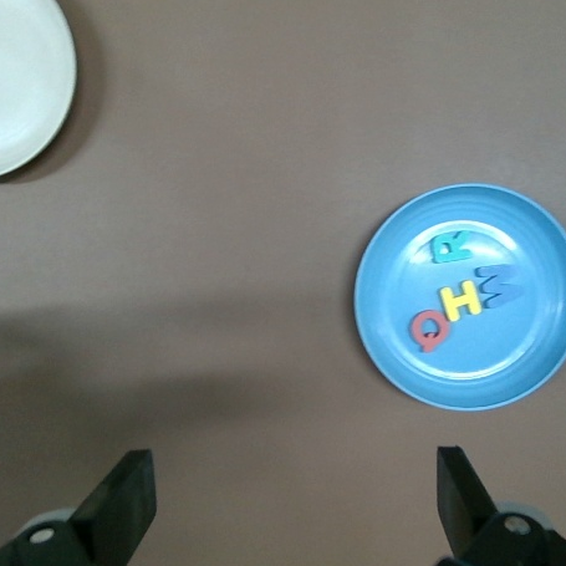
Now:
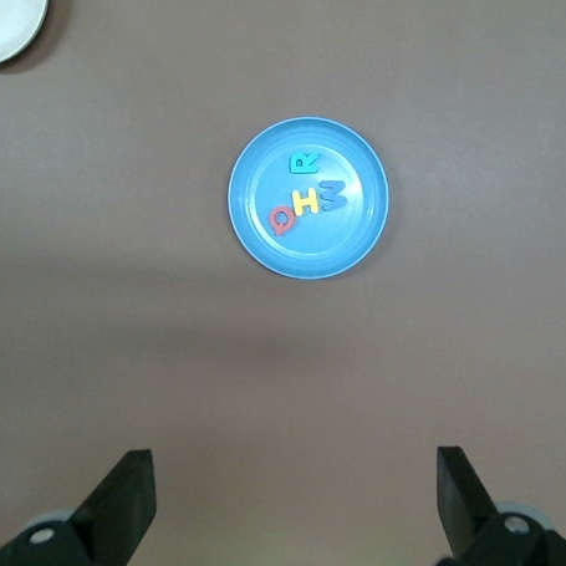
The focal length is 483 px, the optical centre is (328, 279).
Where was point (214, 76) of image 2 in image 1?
[310, 146]
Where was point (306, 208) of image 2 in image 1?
[463, 309]
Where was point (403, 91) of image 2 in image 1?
out of view
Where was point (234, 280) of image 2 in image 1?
[369, 421]
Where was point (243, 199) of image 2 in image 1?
[375, 309]
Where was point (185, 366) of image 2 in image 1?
[312, 551]
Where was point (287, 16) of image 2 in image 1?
[402, 54]
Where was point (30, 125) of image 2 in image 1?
[62, 245]
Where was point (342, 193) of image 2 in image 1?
[511, 281]
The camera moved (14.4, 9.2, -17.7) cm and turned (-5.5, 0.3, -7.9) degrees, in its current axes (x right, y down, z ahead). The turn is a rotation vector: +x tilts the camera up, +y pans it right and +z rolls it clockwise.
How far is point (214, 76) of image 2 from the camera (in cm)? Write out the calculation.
Same point in image 1: (310, 146)
Lens distortion: small
Without the rotation = (310, 146) rotated by (5.5, -0.3, 7.9) degrees = (329, 93)
Disparity in x = 329 - 214 = 115 px
Pixels from centre = 329 - 328 = 1 px
Depth = (focal length × move right - pixels from centre × move ahead) / disparity = (483 × 14.4 - 1 × (-17.7)) / 115 = (6955.2 - (-17.7)) / 115 = 6972.9 / 115 = 60.6 cm
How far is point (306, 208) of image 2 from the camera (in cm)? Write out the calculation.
Same point in image 1: (463, 309)
Lens distortion: small
Without the rotation = (463, 309) rotated by (5.5, -0.3, 7.9) degrees = (458, 281)
Disparity in x = 458 - 306 = 152 px
Pixels from centre = 458 - 328 = 130 px
Depth = (focal length × move right - pixels from centre × move ahead) / disparity = (483 × 14.4 - 130 × (-17.7)) / 152 = (6955.2 - (-2301)) / 152 = 9256.2 / 152 = 60.9 cm
